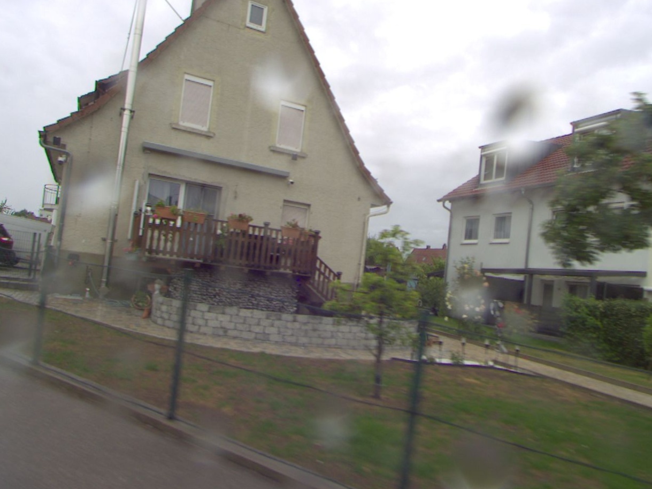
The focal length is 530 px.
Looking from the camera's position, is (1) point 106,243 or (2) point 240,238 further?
(1) point 106,243

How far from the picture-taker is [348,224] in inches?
635

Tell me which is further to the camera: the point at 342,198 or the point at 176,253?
the point at 342,198

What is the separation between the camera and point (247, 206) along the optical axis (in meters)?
14.8

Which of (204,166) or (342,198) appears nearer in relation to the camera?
(204,166)

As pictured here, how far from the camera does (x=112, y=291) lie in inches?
522

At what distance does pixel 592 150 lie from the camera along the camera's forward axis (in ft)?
17.0

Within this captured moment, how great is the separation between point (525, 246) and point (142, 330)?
1680 cm

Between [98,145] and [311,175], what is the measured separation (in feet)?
18.9

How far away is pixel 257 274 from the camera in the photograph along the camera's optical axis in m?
12.4

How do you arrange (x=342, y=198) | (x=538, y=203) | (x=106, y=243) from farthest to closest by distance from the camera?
(x=538, y=203), (x=342, y=198), (x=106, y=243)

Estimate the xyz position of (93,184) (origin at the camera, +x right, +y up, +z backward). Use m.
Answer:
(-5.74, 1.42, -13.17)

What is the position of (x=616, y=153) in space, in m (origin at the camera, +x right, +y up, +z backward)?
(2.79, 0.85, -5.04)

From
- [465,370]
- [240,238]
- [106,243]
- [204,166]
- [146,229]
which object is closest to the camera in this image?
[465,370]

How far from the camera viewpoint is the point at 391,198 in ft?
53.7

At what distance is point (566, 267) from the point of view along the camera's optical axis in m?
5.60

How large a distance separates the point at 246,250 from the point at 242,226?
1.72ft

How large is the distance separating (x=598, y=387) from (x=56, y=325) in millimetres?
9376

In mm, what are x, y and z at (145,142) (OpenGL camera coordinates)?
(-4547, 2465, -13440)

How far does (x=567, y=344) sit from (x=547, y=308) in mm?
1775

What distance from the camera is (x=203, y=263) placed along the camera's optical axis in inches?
457

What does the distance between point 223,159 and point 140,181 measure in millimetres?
2173

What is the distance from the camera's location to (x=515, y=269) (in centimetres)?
1991
